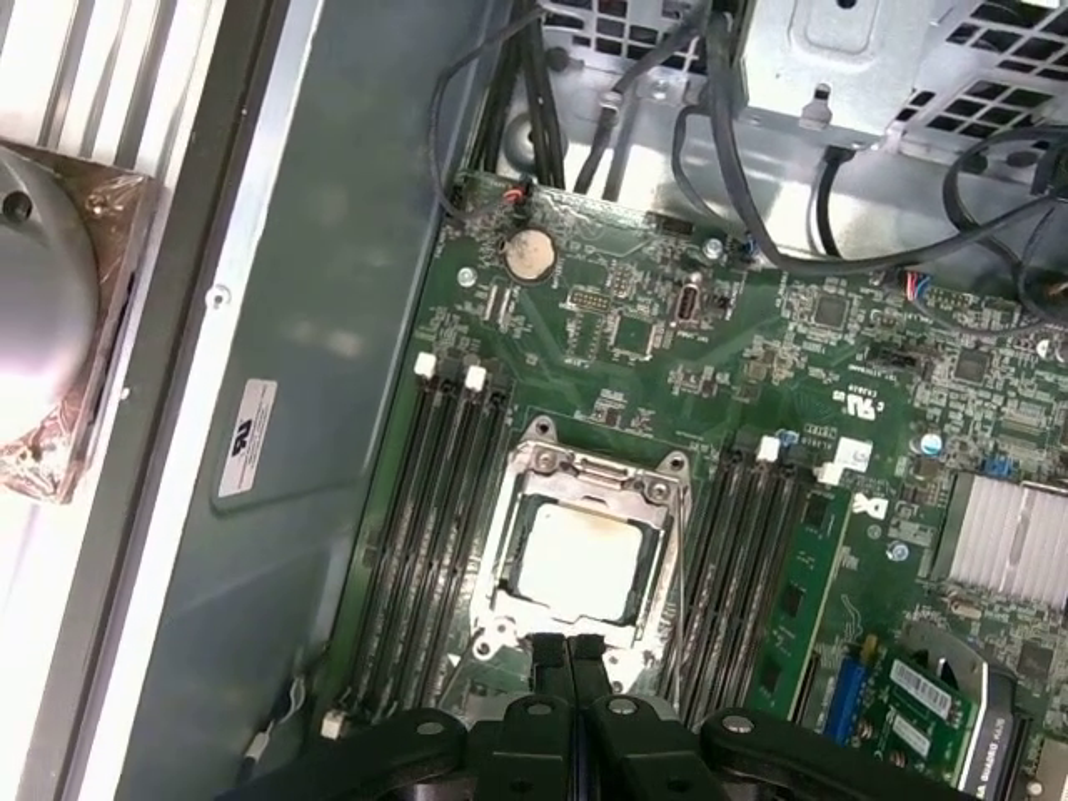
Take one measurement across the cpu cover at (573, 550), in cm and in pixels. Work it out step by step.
Physical span ≈ 7.7 cm
Opposite edges: (487, 535), (677, 570)
Apparent span = √((677 - 487)² + (570 - 535)²) = 193 px
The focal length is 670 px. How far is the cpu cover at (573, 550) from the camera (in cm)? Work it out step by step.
Distance from the camera = focal length · physical span / apparent span = 670 · 7.7 / 193 = 26.7 cm
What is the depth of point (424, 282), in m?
0.277
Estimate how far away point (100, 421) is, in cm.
31.0
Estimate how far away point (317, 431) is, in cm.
21.0
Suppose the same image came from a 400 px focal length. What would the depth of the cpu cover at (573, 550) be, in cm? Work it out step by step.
Distance from the camera = focal length · physical span / apparent span = 400 · 7.7 / 193 = 16.0 cm
